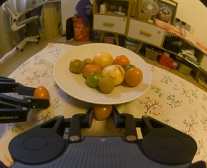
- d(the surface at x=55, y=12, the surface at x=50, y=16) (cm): 13
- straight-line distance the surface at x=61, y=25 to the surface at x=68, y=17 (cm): 25
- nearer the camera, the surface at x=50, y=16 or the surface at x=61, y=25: surface at x=50, y=16
